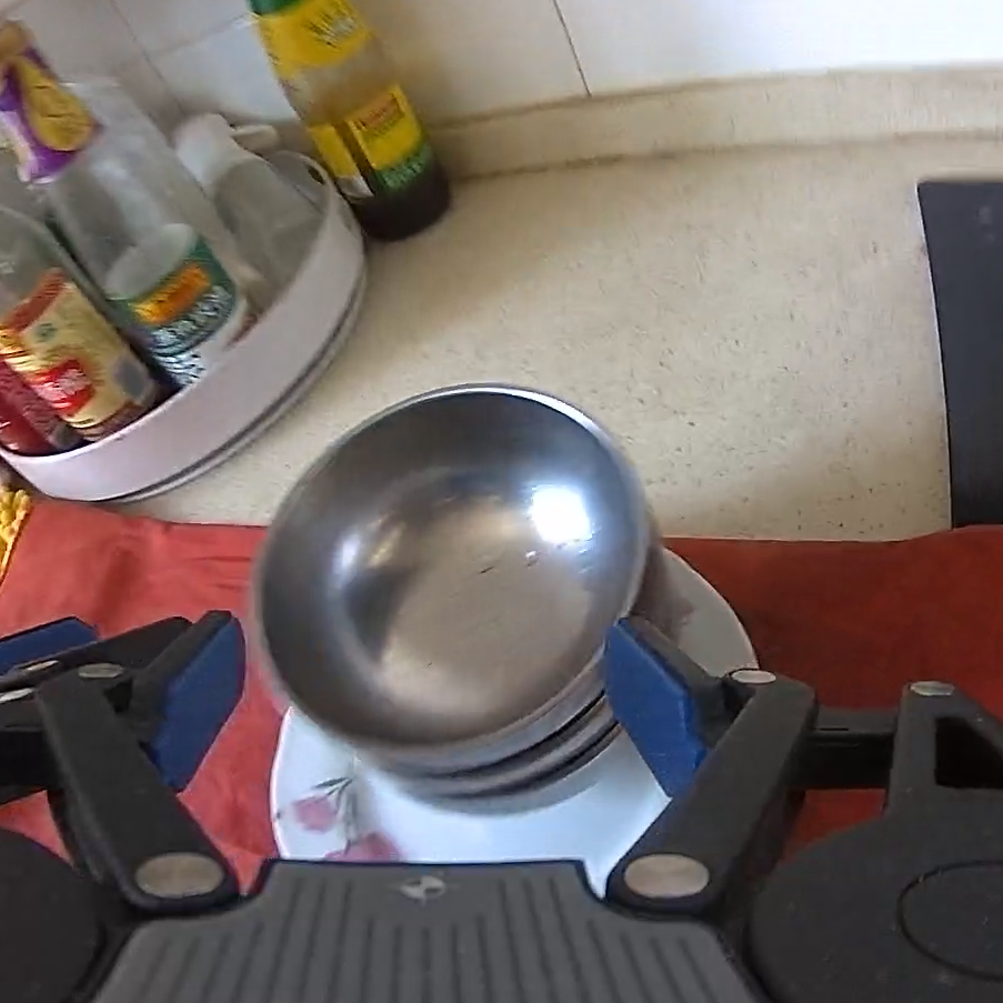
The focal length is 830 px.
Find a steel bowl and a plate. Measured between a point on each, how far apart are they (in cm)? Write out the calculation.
Steel bowl: at (448, 571), depth ≈ 24.5 cm
Plate: at (337, 806), depth ≈ 27.7 cm
Gap in the image plane ≈ 10.1 cm
Depth gap = 27.7 - 24.5 = 3.2 cm
Total distance = √(gap in the image plane² + depth gap²) = √(10.1² + 3.2²) = 10.6 cm
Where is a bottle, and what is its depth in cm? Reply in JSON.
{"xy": [337, 74], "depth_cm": 47.1}
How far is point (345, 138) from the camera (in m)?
0.50
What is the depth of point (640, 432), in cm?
37.4
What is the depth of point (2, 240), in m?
0.38
